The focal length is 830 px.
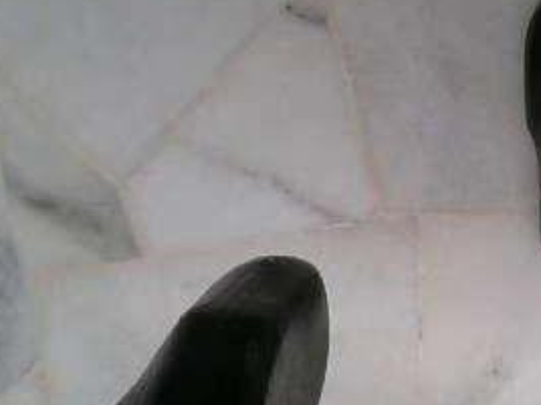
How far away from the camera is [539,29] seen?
575 mm

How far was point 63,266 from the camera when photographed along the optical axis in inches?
28.40

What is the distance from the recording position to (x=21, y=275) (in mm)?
733

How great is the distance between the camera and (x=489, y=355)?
639mm

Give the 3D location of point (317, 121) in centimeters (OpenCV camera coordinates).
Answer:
(3.7, -6.2, 63.4)

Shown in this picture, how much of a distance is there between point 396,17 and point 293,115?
108 millimetres

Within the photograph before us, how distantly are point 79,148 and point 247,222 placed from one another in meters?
0.147

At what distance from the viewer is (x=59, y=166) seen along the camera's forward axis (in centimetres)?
70.1

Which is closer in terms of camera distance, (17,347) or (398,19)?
(398,19)

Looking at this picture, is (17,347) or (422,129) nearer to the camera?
(422,129)

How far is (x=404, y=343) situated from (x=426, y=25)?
251 millimetres

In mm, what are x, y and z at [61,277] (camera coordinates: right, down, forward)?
(-171, 63, 724)

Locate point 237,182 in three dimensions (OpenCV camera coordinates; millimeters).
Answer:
(-24, -16, 663)

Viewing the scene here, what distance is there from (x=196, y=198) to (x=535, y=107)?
0.275 m

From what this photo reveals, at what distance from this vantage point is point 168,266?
2.280 feet

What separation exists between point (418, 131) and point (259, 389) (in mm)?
561

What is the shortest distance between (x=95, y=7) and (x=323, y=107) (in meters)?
0.191

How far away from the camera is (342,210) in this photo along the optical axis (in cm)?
64.5

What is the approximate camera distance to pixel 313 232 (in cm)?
65.5

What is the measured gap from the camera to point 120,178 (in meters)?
0.689

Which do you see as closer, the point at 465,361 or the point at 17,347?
the point at 465,361
